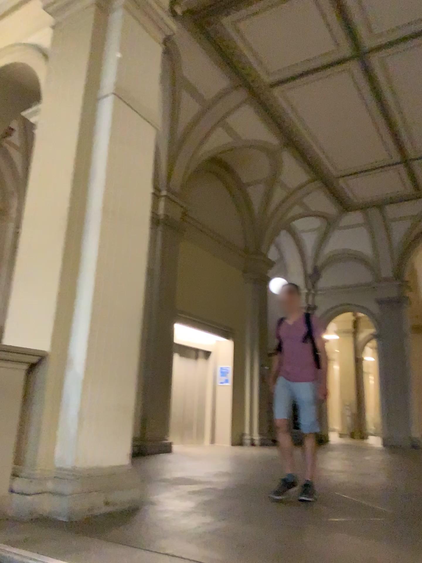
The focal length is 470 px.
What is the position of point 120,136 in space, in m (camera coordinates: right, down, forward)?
(-0.74, -1.17, 3.83)

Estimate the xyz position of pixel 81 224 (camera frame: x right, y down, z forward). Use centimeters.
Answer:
(-99, -42, 356)

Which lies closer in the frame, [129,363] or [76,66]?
[129,363]

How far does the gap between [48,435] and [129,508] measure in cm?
73

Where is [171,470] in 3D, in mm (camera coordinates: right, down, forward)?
(-423, 1991, 4910)

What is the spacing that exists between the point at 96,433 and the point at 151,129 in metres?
2.61

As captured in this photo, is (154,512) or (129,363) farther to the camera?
(129,363)

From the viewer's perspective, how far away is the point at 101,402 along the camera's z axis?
3.32 metres

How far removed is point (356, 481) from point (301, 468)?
41.3 inches

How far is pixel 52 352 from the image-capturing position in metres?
3.23

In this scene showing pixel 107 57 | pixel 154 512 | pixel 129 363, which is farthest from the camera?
pixel 107 57

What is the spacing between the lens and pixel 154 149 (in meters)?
4.26

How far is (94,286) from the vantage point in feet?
11.3

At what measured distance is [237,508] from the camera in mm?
3322

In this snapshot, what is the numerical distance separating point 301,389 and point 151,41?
11.2ft

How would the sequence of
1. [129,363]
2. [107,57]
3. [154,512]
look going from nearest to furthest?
1. [154,512]
2. [129,363]
3. [107,57]

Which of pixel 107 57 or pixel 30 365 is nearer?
pixel 30 365

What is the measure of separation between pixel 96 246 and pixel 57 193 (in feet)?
1.75

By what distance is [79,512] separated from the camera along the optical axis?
2.90 meters

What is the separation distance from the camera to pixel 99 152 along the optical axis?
369 cm

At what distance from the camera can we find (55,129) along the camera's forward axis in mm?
3850

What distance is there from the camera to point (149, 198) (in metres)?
4.07

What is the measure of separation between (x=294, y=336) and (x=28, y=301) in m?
2.31
